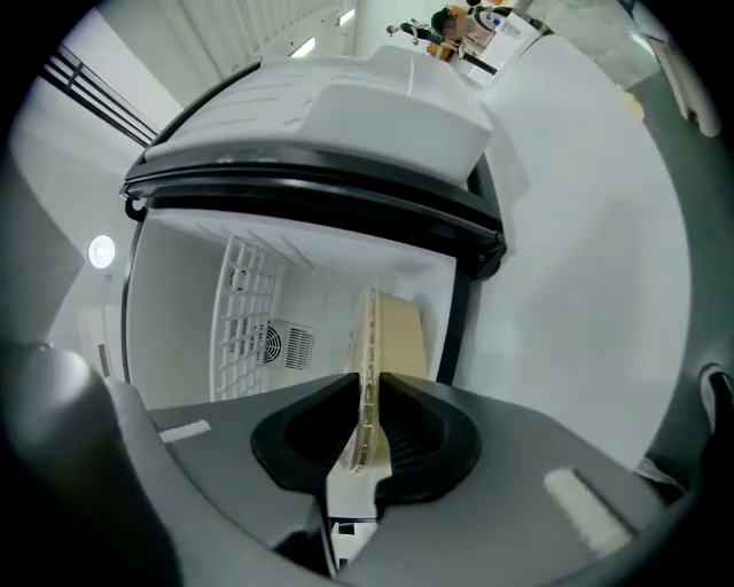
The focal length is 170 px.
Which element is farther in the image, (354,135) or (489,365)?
(489,365)

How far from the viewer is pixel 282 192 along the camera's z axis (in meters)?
0.119

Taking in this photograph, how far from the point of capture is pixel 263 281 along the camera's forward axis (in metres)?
0.278

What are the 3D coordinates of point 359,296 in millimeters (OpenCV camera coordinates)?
(-20, 14, 355)

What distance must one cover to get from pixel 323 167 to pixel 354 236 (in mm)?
67

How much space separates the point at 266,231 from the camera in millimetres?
162

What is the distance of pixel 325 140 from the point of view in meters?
0.107

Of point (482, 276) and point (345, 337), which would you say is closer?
point (482, 276)

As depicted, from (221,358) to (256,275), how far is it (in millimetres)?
135

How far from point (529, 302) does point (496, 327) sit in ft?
0.146

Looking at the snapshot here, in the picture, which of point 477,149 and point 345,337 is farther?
point 345,337

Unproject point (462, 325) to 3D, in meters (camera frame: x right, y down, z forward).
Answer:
(0.098, 0.038, 0.168)

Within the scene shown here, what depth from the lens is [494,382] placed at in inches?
5.75

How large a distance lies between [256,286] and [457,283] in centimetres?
29.1

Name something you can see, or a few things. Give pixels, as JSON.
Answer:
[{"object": "wire shelf", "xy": [247, 315]}]

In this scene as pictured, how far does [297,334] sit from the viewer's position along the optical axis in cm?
34.2

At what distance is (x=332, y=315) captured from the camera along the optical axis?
0.351 metres

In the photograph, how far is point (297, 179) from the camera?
0.110 metres
